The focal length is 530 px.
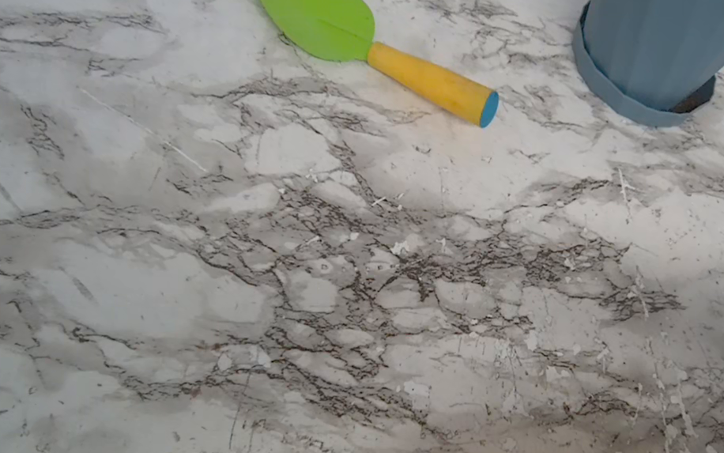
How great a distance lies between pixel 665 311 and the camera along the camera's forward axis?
33.5 cm

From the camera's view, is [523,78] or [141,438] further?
[523,78]

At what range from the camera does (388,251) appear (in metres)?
0.340

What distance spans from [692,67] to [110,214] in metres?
0.408

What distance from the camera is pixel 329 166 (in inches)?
14.49

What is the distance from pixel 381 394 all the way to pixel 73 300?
166 millimetres

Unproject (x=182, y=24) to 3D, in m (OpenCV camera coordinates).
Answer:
(-0.118, -0.130, 0.413)

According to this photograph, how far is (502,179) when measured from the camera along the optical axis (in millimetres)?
377

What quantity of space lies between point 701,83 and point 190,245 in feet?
1.296

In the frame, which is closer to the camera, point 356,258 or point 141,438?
point 141,438

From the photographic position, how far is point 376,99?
40.3 centimetres

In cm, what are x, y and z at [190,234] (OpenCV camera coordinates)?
(-9.5, 0.6, 33.4)

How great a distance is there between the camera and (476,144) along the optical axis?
0.391 meters

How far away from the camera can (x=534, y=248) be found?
1.149ft

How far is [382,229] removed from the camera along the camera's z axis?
1.140 feet

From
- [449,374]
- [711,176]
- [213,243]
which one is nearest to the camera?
[449,374]

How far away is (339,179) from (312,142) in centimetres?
3.3

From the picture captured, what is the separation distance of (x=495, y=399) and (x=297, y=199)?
0.169 meters

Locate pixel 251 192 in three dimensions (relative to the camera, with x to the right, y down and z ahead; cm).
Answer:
(-6.4, -1.8, 35.2)

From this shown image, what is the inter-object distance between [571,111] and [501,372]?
223 millimetres

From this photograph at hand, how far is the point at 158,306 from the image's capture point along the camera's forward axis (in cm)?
31.1

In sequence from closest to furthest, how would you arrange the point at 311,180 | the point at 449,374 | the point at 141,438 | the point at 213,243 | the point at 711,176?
the point at 141,438 < the point at 449,374 < the point at 213,243 < the point at 311,180 < the point at 711,176

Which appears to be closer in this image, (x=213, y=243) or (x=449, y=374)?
(x=449, y=374)
